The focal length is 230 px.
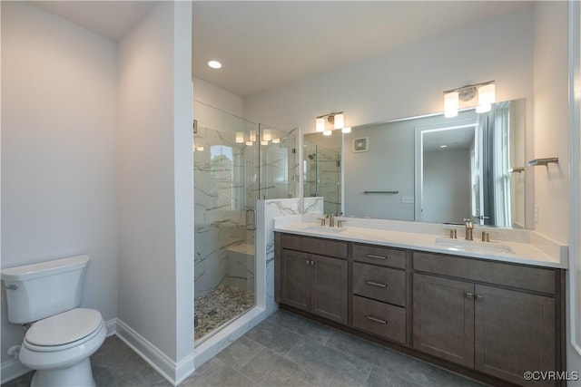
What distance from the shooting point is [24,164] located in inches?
63.5

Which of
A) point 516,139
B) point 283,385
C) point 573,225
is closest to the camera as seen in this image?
point 573,225

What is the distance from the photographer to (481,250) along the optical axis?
162cm

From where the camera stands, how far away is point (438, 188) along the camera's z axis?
211cm

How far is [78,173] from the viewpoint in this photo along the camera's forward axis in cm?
185

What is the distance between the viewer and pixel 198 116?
2.48m

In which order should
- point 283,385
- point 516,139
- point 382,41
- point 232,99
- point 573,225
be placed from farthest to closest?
point 232,99
point 382,41
point 516,139
point 283,385
point 573,225

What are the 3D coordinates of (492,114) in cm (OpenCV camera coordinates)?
(168, -66, 190)

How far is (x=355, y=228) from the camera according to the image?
8.09ft

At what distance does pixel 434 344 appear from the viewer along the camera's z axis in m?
1.61

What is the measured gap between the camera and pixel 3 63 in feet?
5.06

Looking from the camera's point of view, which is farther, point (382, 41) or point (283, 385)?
point (382, 41)

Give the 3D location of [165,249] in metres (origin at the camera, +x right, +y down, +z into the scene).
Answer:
(-0.86, 0.39, 1.58)

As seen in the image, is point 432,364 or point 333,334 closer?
point 432,364

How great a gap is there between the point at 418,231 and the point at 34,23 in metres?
3.49

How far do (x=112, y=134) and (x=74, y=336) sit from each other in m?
1.56

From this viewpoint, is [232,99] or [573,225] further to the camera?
[232,99]

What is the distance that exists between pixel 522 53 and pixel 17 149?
3.77 metres

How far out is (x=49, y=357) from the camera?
1224 millimetres

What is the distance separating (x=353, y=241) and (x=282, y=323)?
1.09 meters

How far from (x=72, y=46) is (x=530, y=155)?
144 inches

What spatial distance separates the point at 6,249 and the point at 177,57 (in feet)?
5.69

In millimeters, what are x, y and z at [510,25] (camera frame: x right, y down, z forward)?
(1735, -1323, 1803)
